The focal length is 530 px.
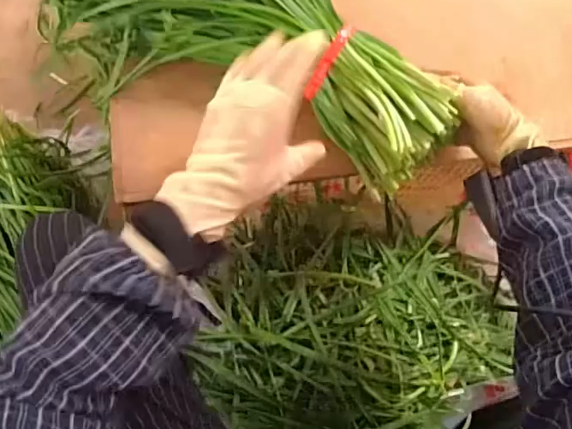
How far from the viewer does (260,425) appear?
661mm

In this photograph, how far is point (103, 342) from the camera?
32.6cm

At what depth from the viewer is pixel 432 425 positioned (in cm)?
65.4

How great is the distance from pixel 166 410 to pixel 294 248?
319mm

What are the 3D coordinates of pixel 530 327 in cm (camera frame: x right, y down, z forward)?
(19.5, 9.4, 38.4)

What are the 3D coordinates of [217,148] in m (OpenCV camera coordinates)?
(-0.050, -0.048, 0.382)

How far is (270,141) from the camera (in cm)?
38.8

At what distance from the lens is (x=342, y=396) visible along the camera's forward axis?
629mm

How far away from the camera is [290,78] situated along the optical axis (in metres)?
0.40

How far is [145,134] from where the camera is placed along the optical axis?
1.768 ft

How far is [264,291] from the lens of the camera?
69.1 centimetres

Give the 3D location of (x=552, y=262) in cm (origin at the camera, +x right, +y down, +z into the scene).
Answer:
(20.6, 3.9, 37.1)

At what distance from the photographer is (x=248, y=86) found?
39.7cm
